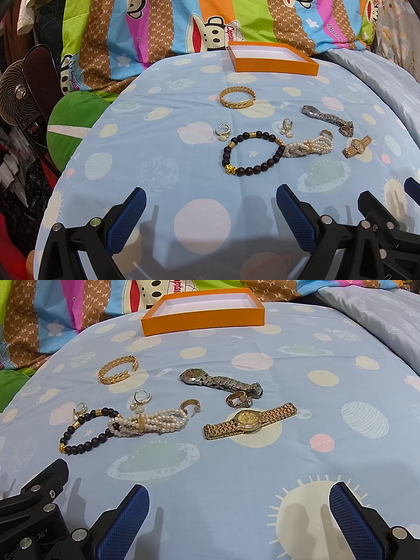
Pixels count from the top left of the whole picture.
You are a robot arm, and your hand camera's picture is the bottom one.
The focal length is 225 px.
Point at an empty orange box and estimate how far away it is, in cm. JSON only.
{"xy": [201, 312], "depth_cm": 32.5}
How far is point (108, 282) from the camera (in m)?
0.495
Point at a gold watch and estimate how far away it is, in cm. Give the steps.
Position in the image: (250, 420)
Edge pixels: (203, 429), (296, 411)
Size in pixels = sqrt((296 - 203)**2 + (429 - 411)**2) = 95 px
Actual size ~ 8.1 cm
Depth = focal length * actual size / size in pixels = 225 * 8.1 / 95 = 19.2 cm
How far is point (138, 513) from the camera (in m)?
0.094
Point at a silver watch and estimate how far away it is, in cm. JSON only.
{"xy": [220, 381], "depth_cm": 21.8}
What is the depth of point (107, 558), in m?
0.060
